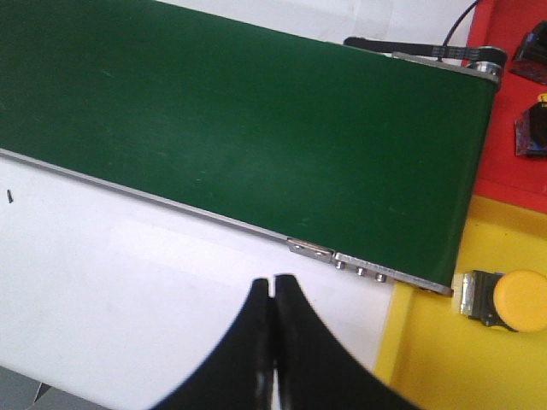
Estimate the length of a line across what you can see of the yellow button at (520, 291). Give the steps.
True size: about 3.6 cm
Opposite edges: (520, 270), (520, 330)
Apparent size = 330 - 270 = 60 px
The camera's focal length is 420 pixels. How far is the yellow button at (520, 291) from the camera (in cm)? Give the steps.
Distance = focal length * true size / apparent size = 420 * 3.6 / 60 = 25.2 cm
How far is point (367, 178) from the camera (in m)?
0.290
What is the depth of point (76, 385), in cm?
34.6
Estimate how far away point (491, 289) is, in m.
0.288
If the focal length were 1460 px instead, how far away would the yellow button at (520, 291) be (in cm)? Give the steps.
Distance = focal length * true size / apparent size = 1460 * 3.6 / 60 = 87.6 cm
